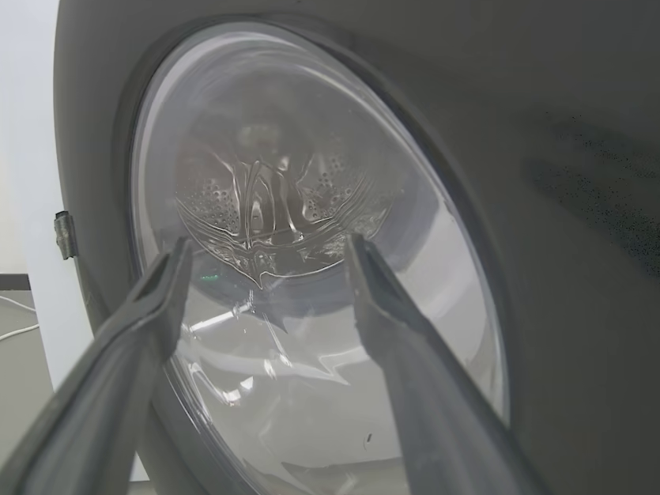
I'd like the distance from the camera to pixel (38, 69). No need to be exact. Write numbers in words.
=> Thirty centimetres.
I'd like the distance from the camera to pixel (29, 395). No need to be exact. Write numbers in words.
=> Seventy centimetres.
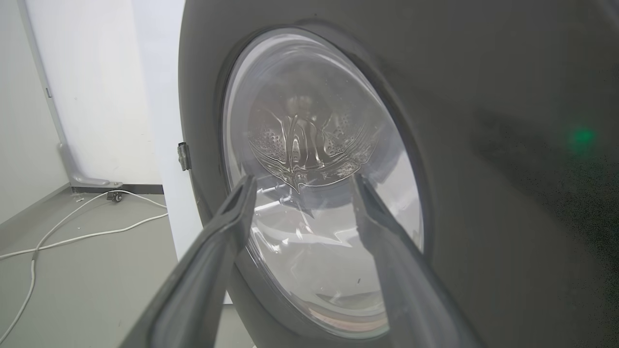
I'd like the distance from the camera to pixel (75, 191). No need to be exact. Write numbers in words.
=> One hundred five centimetres.
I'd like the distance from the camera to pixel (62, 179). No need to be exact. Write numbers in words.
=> Ninety-six centimetres.
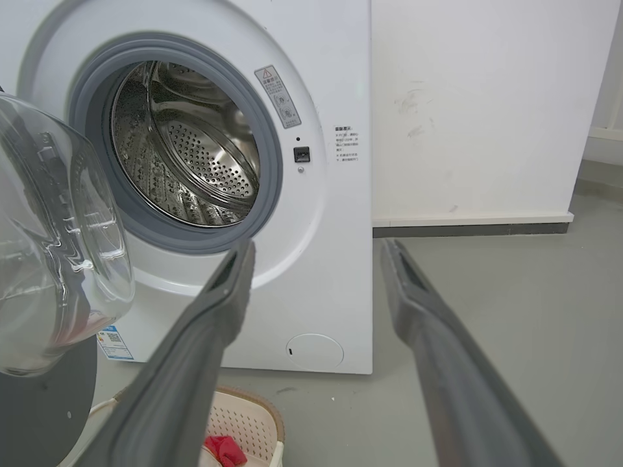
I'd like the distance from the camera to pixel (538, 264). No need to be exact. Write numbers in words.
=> Ninety-four centimetres.
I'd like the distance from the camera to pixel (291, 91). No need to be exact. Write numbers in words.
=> Forty-two centimetres.
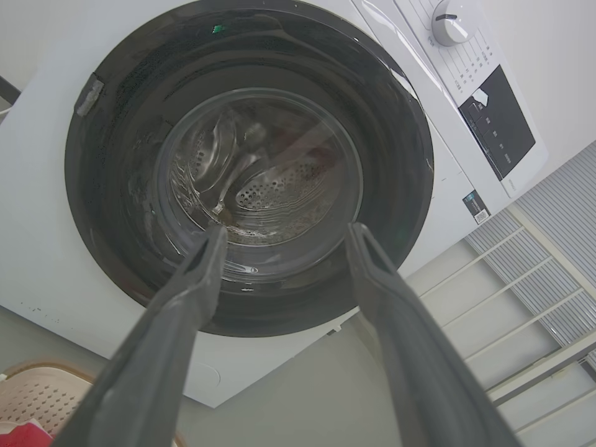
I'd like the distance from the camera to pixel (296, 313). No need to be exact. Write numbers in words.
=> Fifty-two centimetres.
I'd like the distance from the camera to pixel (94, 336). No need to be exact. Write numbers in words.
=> Fifty-five centimetres.
